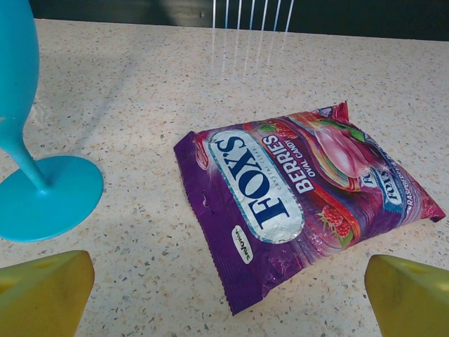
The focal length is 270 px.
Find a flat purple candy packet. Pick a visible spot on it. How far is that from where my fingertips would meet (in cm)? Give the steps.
Where the fingertips would meet: pixel (228, 268), depth ≈ 9.3 cm
Flat purple candy packet: pixel (309, 203), depth ≈ 16.8 cm
Forward = object depth − fingertip depth = 16.8 − 9.3 = 7.5 cm
Right of the fingertips ≈ 5.1 cm
Down from the fingertips ≈ -1.2 cm
Distance = √(forward² + right² + down²) = √(7.5² + 5.1² + (-1.2)²) = 9.1 cm
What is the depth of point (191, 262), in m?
0.17
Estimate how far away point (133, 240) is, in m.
0.18
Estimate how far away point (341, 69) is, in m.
0.35
